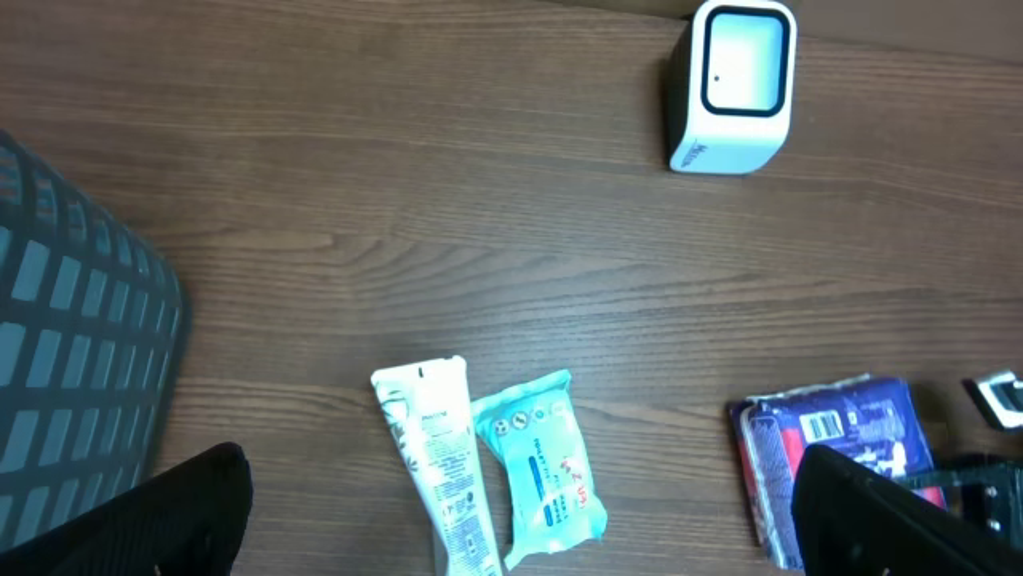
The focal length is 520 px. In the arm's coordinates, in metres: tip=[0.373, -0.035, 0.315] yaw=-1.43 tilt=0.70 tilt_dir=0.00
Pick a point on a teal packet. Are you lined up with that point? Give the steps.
Teal packet: pixel (528, 426)
Where the gripper would land if lowered vertically: (462, 429)
Error right in the image ≈ 0.049 m
Error up in the image ≈ 0.002 m
Image right, in the arm's axes = (cos(yaw), sin(yaw)) = (cos(-1.43), sin(-1.43)) = (0.140, -0.990)
Image up, in the arm's axes = (-sin(yaw), cos(yaw)) = (0.990, 0.140)
Move = error right × image right + error up × image up = 0.049 × (0.140, -0.990) + 0.002 × (0.990, 0.140) = (0.009, -0.048) m
New position = tip + move = (0.373, -0.035) + (0.009, -0.048) = (0.382, -0.083) m
Distance to move = √(0.009² + (-0.048)²) = 0.049 m
Lined up (within 0.02 m)? 0.049 ≥ 0.02, so no
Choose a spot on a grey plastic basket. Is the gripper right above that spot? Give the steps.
Grey plastic basket: pixel (93, 309)
Where the gripper would land if lowered vertically: (462, 429)
Error right in the image ≈ -0.197 m
Error up in the image ≈ 0.060 m
Image right, in the arm's axes = (cos(yaw), sin(yaw)) = (cos(-1.43), sin(-1.43)) = (0.140, -0.990)
Image up, in the arm's axes = (-sin(yaw), cos(yaw)) = (0.990, 0.140)
Move = error right × image right + error up × image up = -0.197 × (0.140, -0.990) + 0.060 × (0.990, 0.140) = (0.032, 0.203) m
New position = tip + move = (0.373, -0.035) + (0.032, 0.203) = (0.405, 0.168) m
Distance to move = √(0.032² + 0.203²) = 0.206 m
Lined up (within 0.02 m)? 0.206 ≥ 0.02, so no
